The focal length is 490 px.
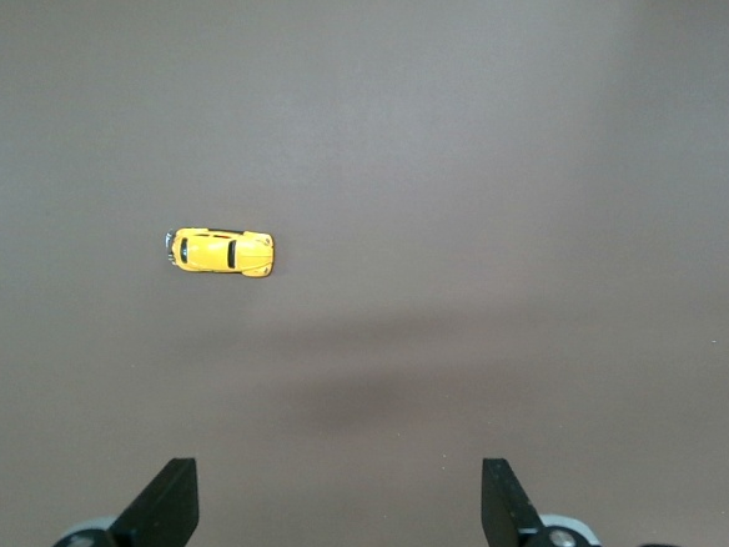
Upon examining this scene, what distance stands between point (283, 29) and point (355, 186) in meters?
0.174

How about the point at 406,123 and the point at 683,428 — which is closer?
the point at 406,123

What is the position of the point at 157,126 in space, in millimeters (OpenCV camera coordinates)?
(-217, -154, 513)

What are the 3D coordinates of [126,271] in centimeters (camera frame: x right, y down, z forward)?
(-26.2, -0.2, 53.5)

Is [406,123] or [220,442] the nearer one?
[406,123]

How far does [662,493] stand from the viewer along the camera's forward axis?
1.905ft

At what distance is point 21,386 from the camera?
0.552 metres

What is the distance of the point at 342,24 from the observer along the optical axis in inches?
19.70

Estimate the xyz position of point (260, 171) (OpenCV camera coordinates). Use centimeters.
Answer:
(-11.1, -10.9, 52.1)

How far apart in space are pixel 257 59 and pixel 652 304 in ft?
1.678

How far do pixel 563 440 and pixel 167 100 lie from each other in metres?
0.587

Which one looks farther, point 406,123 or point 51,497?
point 51,497

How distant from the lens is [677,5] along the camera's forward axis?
50.0 centimetres

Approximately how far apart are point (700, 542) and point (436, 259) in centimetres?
49.8

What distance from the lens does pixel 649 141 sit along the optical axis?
52.0 centimetres

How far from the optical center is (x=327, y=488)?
57.4 centimetres

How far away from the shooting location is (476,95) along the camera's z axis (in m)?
0.512

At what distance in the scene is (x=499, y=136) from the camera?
1.699ft

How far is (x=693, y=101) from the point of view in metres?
0.514

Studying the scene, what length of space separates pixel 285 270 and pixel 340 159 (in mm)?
135

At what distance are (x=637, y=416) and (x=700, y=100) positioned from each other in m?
0.362
